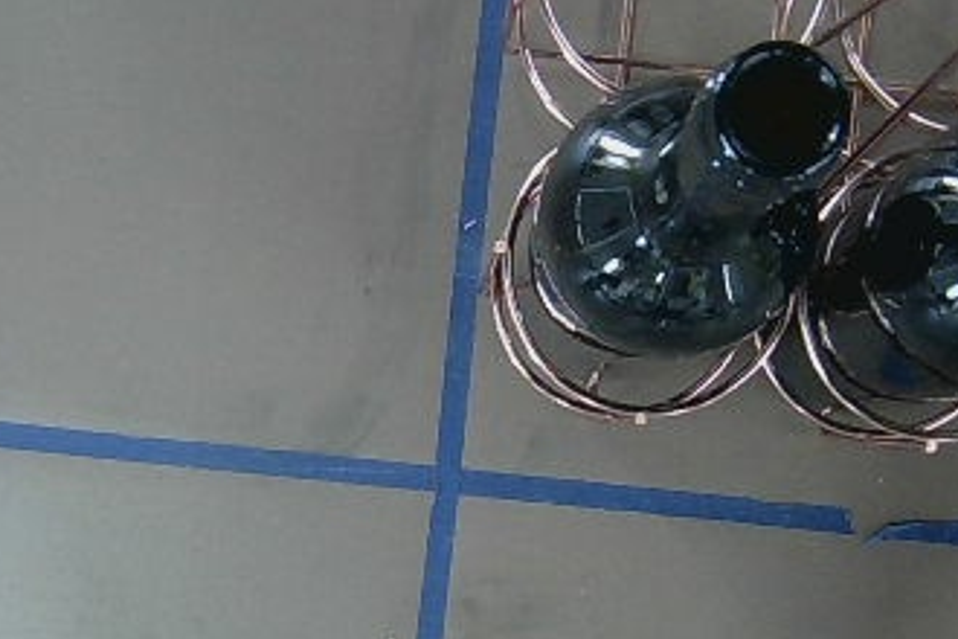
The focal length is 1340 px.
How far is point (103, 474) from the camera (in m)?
0.510
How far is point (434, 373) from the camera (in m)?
0.506
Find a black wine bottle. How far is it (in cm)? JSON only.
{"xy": [672, 245], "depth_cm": 32.6}
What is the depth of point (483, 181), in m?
0.501
